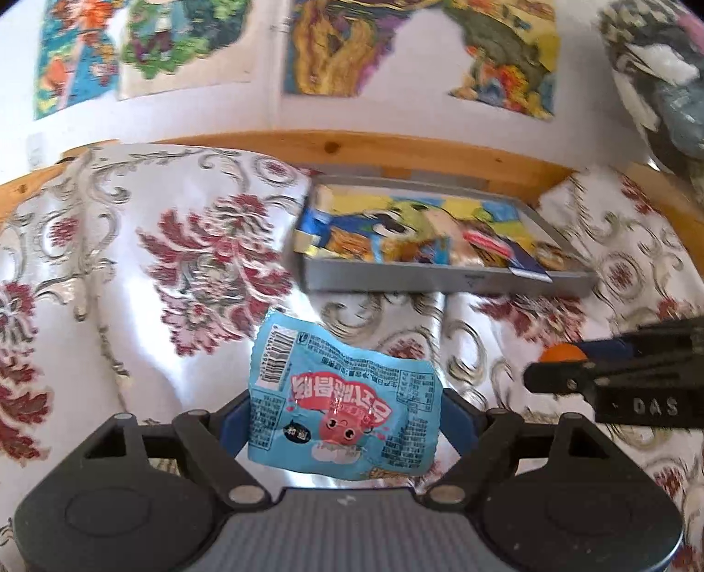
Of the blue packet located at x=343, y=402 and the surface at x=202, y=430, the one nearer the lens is the surface at x=202, y=430.
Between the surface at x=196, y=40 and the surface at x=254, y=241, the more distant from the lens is the surface at x=196, y=40.
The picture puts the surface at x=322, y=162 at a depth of 52 centimeters.
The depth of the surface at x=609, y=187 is 43 centimeters.
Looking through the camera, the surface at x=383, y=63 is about 51 centimeters away.
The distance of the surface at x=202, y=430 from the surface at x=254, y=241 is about 27 centimeters.
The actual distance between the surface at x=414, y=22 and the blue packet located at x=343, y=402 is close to 64 centimeters.
